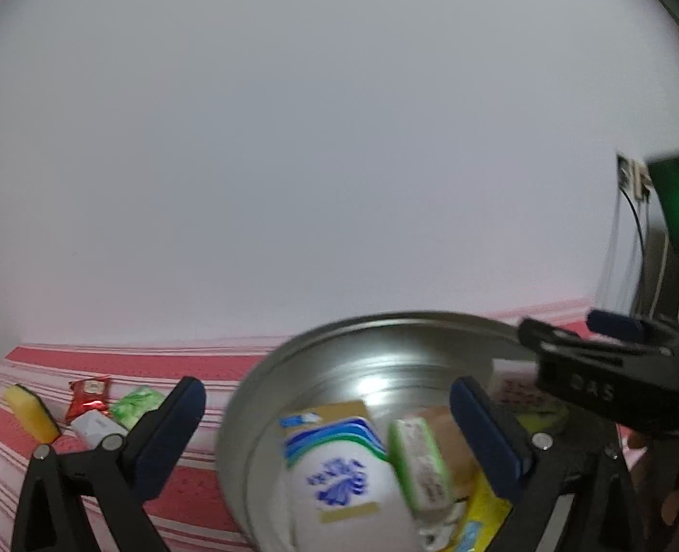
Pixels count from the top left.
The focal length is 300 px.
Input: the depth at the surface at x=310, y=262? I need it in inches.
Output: 15 inches
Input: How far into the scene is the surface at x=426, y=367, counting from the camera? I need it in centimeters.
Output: 29 centimeters
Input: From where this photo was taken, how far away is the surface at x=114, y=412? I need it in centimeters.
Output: 19 centimeters
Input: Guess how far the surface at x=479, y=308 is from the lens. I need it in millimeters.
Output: 433 millimeters
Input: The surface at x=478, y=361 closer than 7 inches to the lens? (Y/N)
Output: N
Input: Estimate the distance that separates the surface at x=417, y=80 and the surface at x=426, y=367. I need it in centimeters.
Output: 34 centimeters
